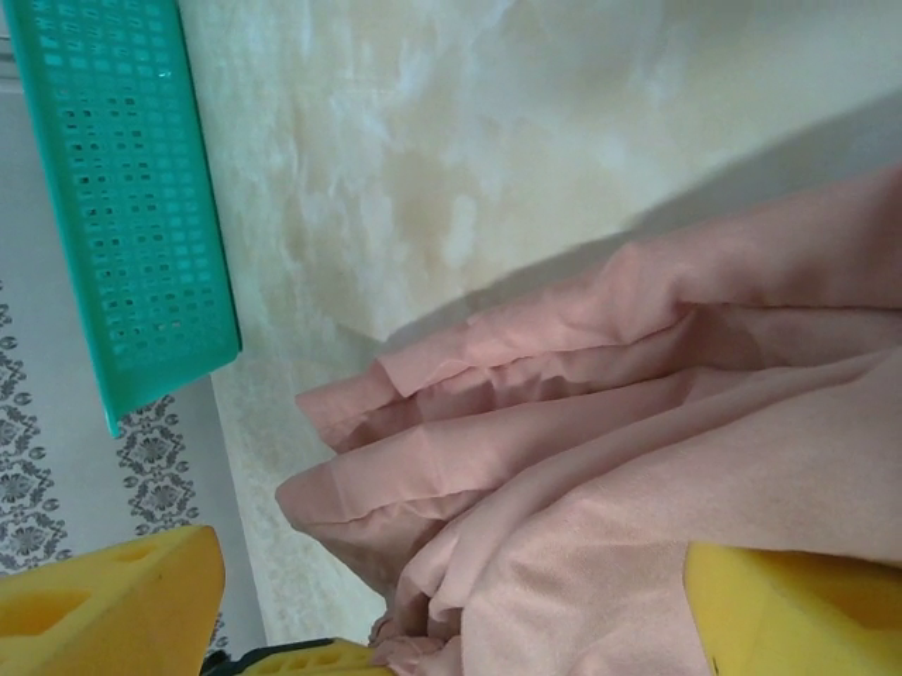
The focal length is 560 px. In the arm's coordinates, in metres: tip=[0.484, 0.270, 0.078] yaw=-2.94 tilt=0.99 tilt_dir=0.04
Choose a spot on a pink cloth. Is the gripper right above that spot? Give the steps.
Pink cloth: at (620, 479)
Spot straight below the gripper: (575, 499)
Gap right in the picture ≈ 0.009 m
Gap up in the picture ≈ 0.007 m
Picture right, in the arm's axes = (cos(yaw), sin(yaw)) = (cos(-2.94), sin(-2.94)) = (-0.980, -0.200)
Picture up, in the arm's axes = (-sin(yaw), cos(yaw)) = (0.200, -0.980)
Move = gap right × picture right + gap up × picture up = 0.009 × (-0.980, -0.200) + 0.007 × (0.200, -0.980) = (-0.007, -0.009) m
Goal = tip + move = (0.484, 0.270) + (-0.007, -0.009) = (0.477, 0.261) m
Length of the move = √((-0.007)² + (-0.009)²) = 0.011 m
Lined up (within 0.02 m)? 0.011 < 0.02, so yes
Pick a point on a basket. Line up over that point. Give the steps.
Basket: at (113, 211)
Spot straight below the gripper: (575, 499)
Gap right in the picture ≈ -0.384 m
Gap up in the picture ≈ 0.034 m
Picture right, in the arm's axes = (cos(yaw), sin(yaw)) = (cos(-2.94), sin(-2.94)) = (-0.980, -0.200)
Picture up, in the arm's axes = (-sin(yaw), cos(yaw)) = (0.200, -0.980)
Move = gap right × picture right + gap up × picture up = -0.384 × (-0.980, -0.200) + 0.034 × (0.200, -0.980) = (0.383, 0.043) m
Goal = tip + move = (0.484, 0.270) + (0.383, 0.043) = (0.867, 0.313) m
Length of the move = √(0.383² + 0.043²) = 0.385 m
Lined up before moving (within 0.02 m)? 0.385 ≥ 0.02, so no
